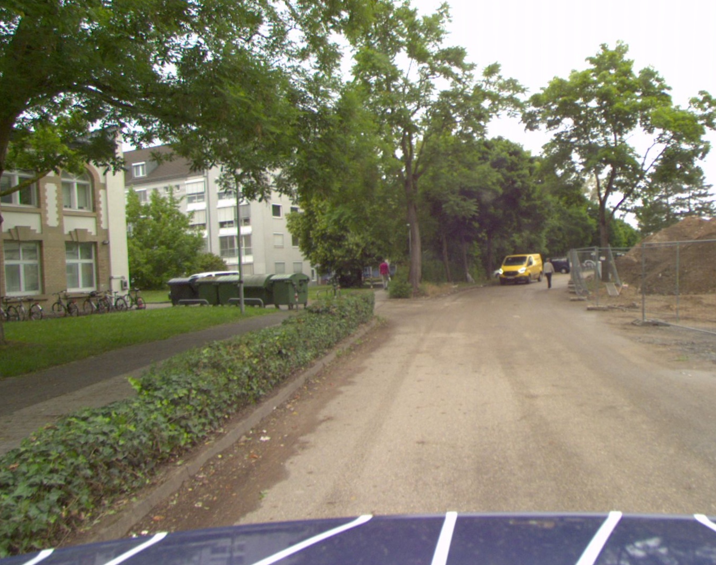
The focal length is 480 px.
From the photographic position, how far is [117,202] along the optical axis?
25.6 m

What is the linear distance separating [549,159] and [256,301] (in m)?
14.8

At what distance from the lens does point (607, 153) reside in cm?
1873

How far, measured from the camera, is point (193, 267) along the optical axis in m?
42.2

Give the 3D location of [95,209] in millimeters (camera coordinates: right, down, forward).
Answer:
(-11569, -3367, 24970)

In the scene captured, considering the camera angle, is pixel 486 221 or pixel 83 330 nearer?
pixel 83 330

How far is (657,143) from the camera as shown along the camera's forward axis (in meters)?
17.1

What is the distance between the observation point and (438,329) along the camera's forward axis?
42.1 ft

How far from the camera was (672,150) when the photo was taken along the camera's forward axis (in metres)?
16.8

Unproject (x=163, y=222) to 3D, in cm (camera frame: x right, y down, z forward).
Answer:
(-1417, -462, 4071)

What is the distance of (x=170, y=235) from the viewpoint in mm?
40313

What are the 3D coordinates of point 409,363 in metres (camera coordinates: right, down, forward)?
(1.00, 1.43, 8.63)

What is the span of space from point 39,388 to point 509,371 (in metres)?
6.85

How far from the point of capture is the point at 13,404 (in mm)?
7015

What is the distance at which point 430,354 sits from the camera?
934 cm

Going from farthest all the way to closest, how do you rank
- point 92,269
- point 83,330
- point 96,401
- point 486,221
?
point 486,221 → point 92,269 → point 83,330 → point 96,401

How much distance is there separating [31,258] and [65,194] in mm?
3147

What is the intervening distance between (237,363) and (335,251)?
32.4m

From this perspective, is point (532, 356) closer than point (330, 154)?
No

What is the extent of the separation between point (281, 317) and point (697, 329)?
12.6 m

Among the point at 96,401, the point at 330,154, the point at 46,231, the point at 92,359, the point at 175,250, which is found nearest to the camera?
the point at 96,401

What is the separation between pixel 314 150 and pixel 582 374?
5461 millimetres

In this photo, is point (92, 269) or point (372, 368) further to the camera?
point (92, 269)
